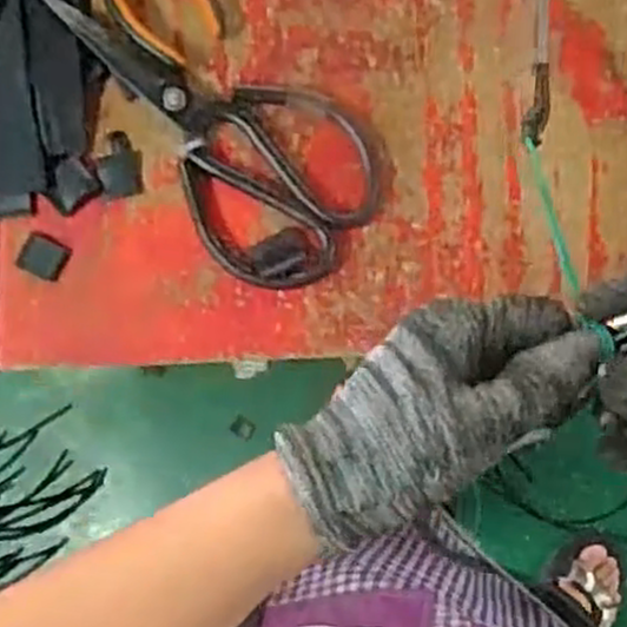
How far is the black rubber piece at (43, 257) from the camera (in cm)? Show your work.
Edge pixels: (21, 245), (65, 269)
True size ≈ 3.0 cm
Size in the image = sqrt((65 - 21)^2 + (269 - 245)^2) = 50 px
Focal length ≈ 920 px
Depth = focal length * true size / size in the image = 920 * 3.0 / 50 = 55.2 cm
